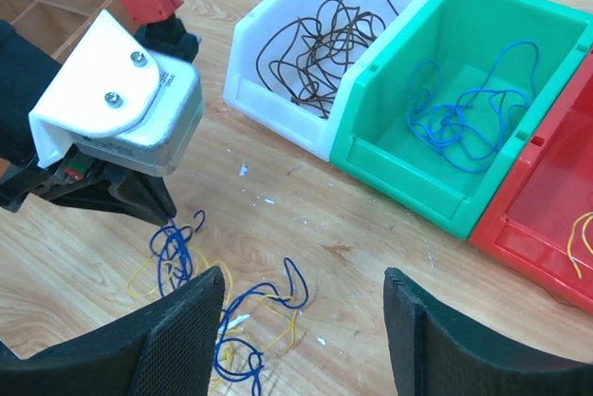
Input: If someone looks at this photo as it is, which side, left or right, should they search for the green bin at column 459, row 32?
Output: right
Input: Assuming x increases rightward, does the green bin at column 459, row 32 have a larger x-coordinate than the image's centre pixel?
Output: yes
